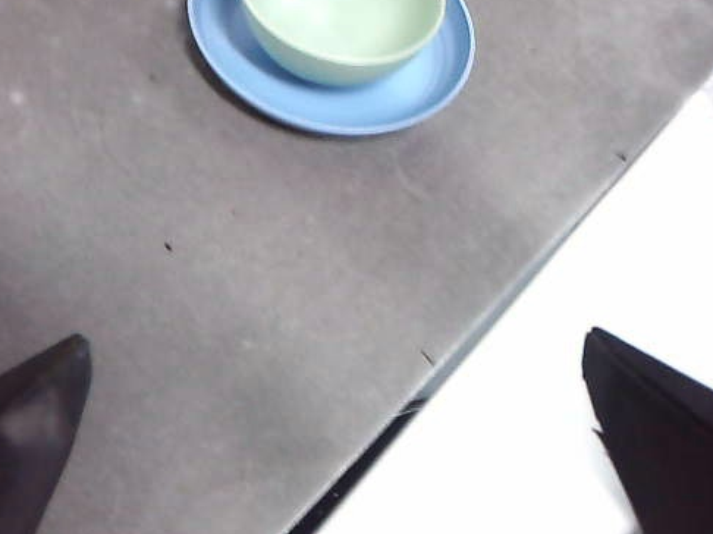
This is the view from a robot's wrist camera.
To center on the blue plate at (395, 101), the arm must translate right.
Ignoring sideways offset, the blue plate is ahead of the fingertips along the tool axis by 13.5 inches.
